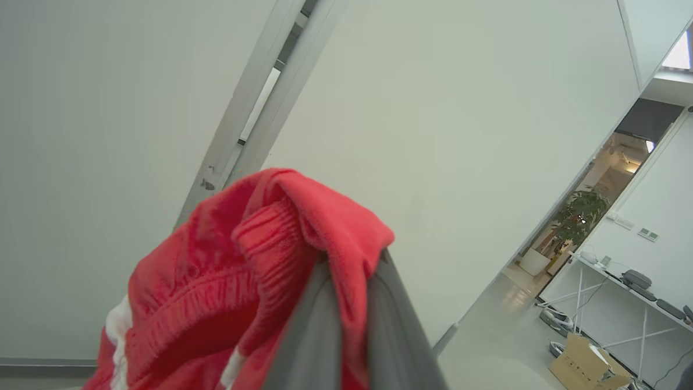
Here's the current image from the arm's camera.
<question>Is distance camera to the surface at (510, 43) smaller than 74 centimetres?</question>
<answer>yes</answer>
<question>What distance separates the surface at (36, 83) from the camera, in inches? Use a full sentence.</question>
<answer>Relative to the camera, the surface at (36, 83) sits at a depth of 11.9 inches.</answer>
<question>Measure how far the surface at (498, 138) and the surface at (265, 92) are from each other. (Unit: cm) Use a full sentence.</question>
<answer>Between the surface at (498, 138) and the surface at (265, 92), the distance is 54.6 centimetres.</answer>
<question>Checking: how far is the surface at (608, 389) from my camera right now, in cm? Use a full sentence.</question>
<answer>The surface at (608, 389) lies at roughly 172.9 centimetres from the camera.</answer>
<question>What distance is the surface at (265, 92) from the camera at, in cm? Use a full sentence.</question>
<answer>Measured from the camera, the surface at (265, 92) is 42.1 centimetres away.</answer>
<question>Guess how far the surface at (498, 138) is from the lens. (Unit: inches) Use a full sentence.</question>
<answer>The surface at (498, 138) sits 26.6 inches from the camera.</answer>
